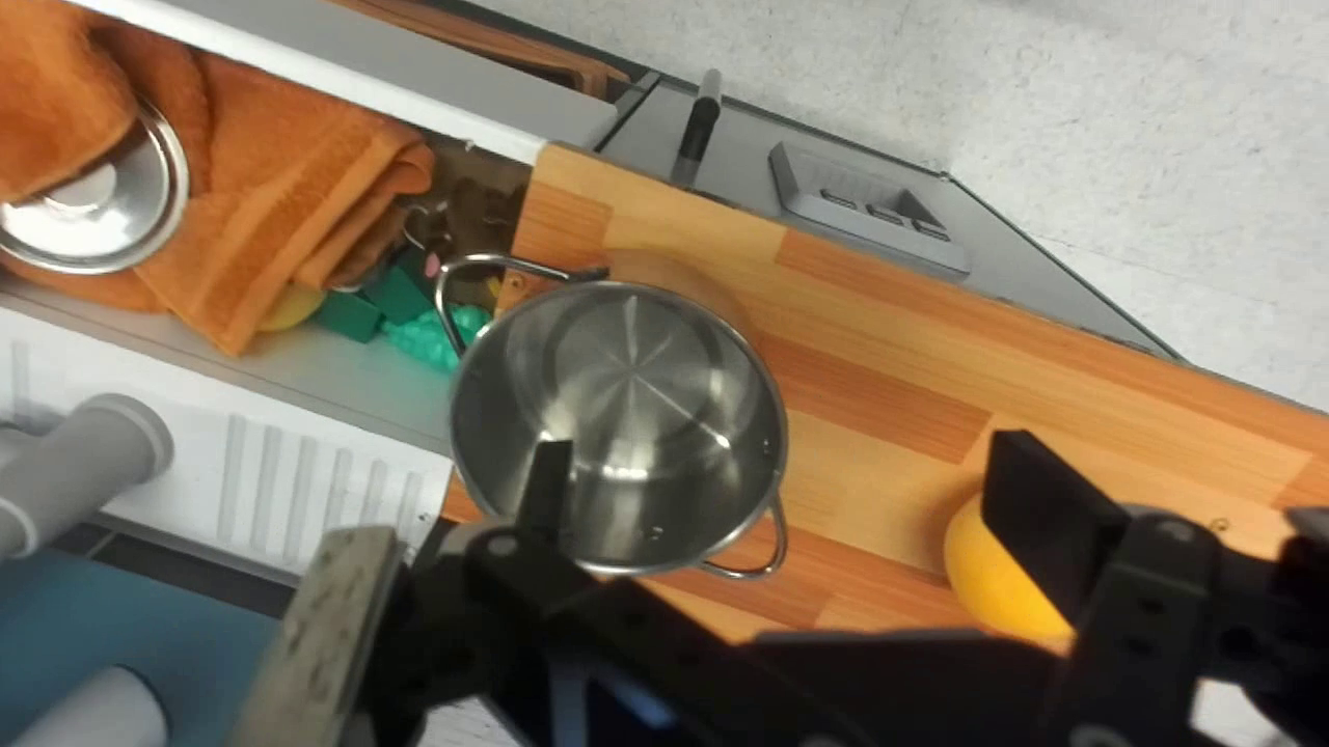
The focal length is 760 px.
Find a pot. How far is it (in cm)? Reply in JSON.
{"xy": [634, 383], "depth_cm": 34.9}
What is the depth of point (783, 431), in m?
0.292
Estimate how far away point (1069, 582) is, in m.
0.132
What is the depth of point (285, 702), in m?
0.083
